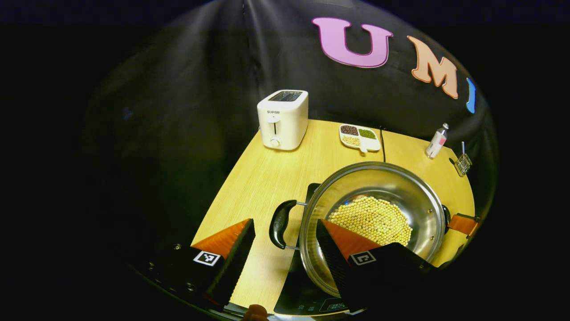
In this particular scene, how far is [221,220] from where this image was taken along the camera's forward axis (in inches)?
11.22

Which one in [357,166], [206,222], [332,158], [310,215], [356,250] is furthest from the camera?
[332,158]

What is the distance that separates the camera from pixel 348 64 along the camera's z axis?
352mm

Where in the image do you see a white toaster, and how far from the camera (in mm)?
[283,119], 373 mm

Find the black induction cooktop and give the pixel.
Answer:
[307,296]

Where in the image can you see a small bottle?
(436, 141)

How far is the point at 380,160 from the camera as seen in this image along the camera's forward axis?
38.2cm

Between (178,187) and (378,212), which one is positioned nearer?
(378,212)

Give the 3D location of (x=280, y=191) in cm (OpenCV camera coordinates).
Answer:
(-0.9, 8.1, 33.8)

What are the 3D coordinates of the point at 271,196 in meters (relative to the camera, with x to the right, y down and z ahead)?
(-0.030, 0.093, 0.329)

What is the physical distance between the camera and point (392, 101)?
1.286 ft

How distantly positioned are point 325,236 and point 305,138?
41.5 centimetres

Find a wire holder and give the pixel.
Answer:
[462,163]

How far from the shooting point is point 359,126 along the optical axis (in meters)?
0.51

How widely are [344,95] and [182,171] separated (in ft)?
2.06

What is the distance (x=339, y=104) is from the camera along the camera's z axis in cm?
48.9

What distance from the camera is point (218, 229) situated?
0.874 ft

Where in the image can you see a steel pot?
(419, 201)

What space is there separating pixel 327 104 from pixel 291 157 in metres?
0.30

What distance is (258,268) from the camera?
197 millimetres

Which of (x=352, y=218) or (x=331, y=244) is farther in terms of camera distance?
(x=352, y=218)

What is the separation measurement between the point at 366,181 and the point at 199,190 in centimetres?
46.5
